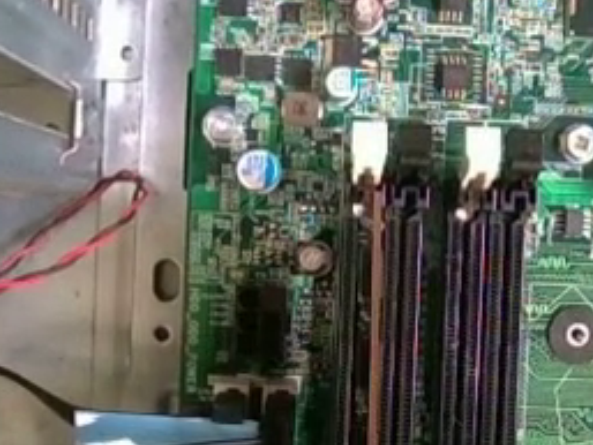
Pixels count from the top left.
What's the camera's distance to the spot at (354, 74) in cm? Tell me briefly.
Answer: 18.0 centimetres.
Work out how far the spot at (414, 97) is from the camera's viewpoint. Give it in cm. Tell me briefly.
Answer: I'd say 18.4 centimetres.
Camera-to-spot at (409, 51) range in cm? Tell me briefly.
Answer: 18.4 centimetres from the camera.
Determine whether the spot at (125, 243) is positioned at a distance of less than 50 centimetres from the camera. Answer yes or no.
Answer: yes
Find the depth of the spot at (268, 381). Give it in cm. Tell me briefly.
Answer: Approximately 18.0 centimetres.
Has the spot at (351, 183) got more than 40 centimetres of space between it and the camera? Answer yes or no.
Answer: no
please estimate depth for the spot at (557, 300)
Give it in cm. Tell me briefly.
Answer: About 18.5 centimetres.
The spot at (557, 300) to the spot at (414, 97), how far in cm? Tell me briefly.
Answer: Roughly 5.0 centimetres in a straight line.
